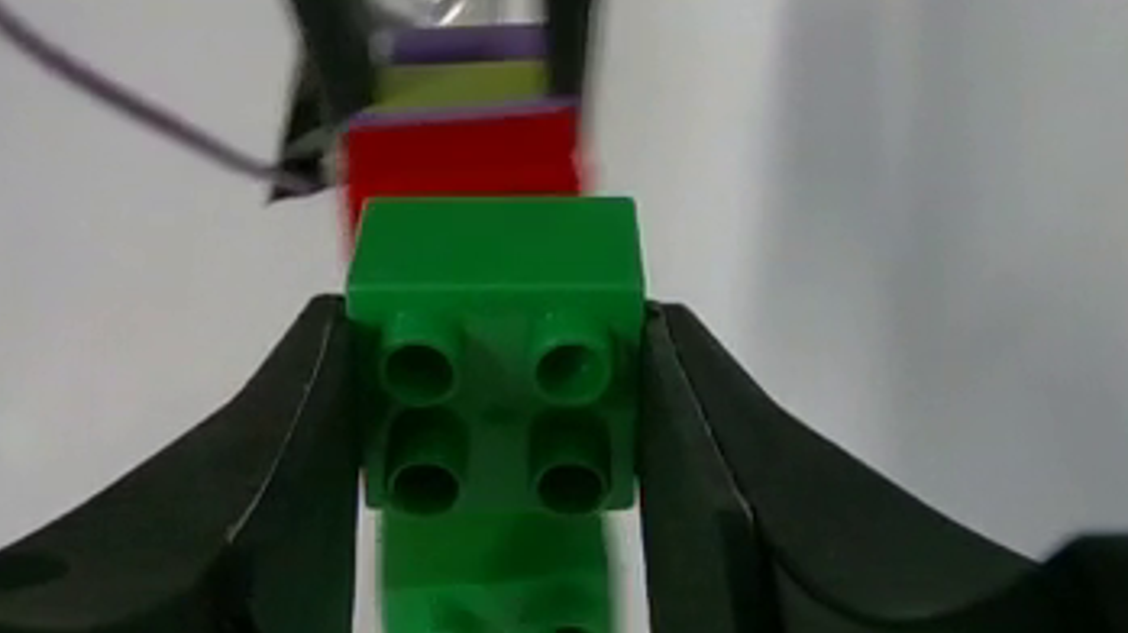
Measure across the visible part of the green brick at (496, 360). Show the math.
Real size ~ 3.6 cm
Opposite edges: (496, 198), (496, 511)
Size in the image = 511 - 198 = 313 px
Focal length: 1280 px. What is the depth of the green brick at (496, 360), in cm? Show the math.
Distance = focal length * real size / size in the image = 1280 * 3.6 / 313 = 14.7 cm
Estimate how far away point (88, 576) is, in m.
0.072
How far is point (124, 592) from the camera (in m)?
0.068
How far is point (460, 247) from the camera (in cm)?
14.3
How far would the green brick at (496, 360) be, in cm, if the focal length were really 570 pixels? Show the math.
Distance = focal length * real size / size in the image = 570 * 3.6 / 313 = 6.6 cm
